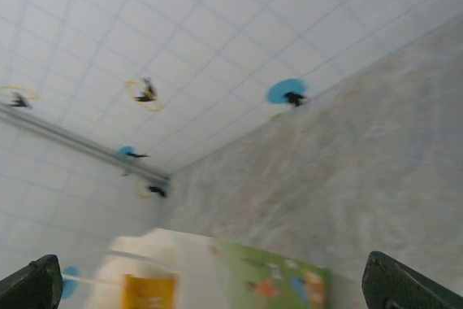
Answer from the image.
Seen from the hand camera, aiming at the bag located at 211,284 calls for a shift down.
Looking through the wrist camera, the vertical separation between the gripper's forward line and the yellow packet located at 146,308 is 27 cm down.
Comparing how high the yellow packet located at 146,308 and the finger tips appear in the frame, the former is lower.
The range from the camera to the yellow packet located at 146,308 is 39 cm.
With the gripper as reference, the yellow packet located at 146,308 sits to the left.
